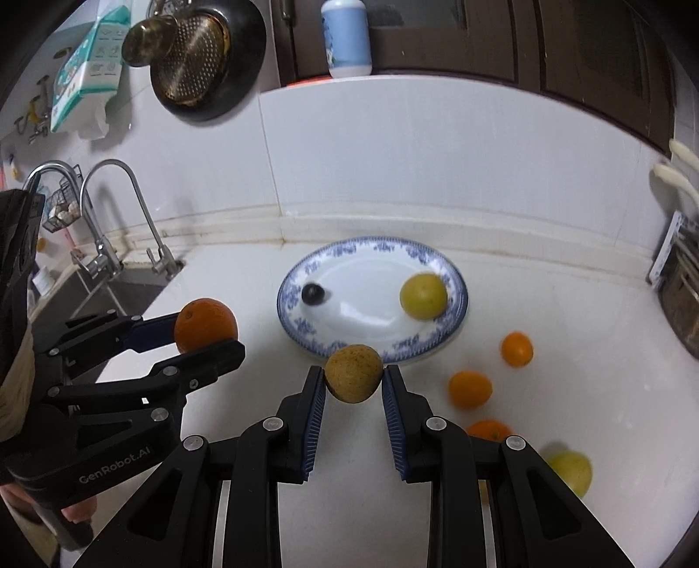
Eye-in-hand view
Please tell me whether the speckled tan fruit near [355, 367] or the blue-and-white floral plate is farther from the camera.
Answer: blue-and-white floral plate
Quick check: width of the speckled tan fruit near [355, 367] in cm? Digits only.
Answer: 2.6
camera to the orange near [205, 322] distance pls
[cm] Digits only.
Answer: 12.6
